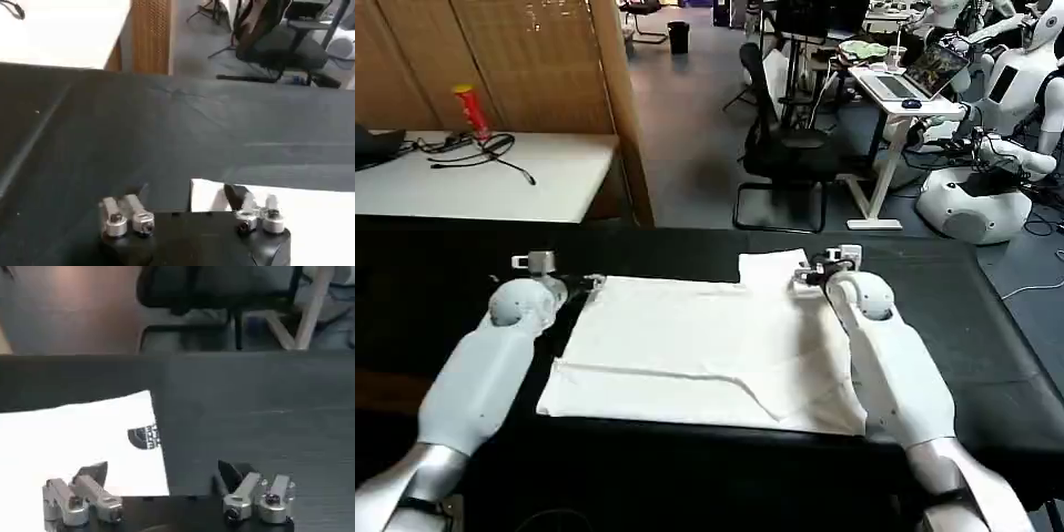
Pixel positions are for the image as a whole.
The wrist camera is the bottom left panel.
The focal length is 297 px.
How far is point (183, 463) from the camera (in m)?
0.237
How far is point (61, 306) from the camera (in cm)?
242.6
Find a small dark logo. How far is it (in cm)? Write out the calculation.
Position in the image: (141, 437)
Endpoints: (130, 441), (158, 435)
Apparent span = √((158 − 130)² + (441 − 435)²) = 29 px
Real span ≈ 2.5 cm
Depth = focal length × real span ÷ apparent span = 297 × 2.5 ÷ 29 = 25.6 cm
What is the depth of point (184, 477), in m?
0.227
